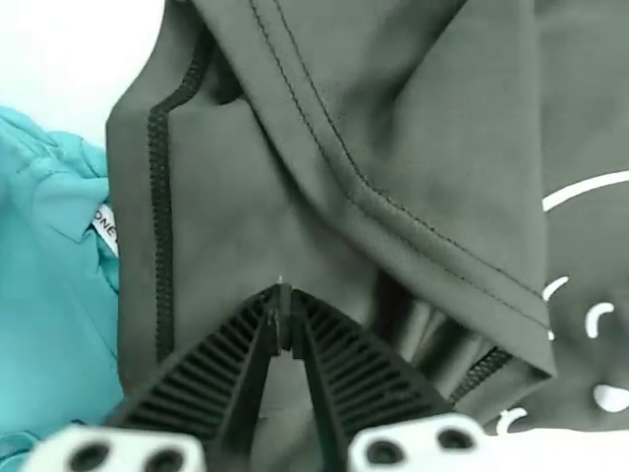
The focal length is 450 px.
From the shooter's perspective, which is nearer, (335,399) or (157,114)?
(335,399)

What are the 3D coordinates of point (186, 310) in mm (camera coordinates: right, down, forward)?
(-41, 28, 155)

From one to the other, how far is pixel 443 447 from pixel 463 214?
0.261 ft

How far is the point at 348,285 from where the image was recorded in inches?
6.18

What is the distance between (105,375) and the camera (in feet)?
0.55

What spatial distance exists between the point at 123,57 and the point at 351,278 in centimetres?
10.3

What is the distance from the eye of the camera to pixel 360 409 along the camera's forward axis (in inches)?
3.27

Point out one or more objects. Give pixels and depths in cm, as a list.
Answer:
- teal shirt (49, 247): 15.3 cm

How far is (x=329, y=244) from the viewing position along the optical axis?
154mm

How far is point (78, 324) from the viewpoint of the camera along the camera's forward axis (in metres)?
0.16

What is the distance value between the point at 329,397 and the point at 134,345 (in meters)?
0.10

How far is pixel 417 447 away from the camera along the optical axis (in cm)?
7.2

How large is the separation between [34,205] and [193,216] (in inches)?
2.07

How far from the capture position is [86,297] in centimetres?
15.8

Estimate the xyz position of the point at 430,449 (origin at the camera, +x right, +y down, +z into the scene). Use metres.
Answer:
(0.020, 0.035, 0.072)

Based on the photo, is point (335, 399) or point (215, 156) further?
point (215, 156)

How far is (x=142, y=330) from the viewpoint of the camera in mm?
159
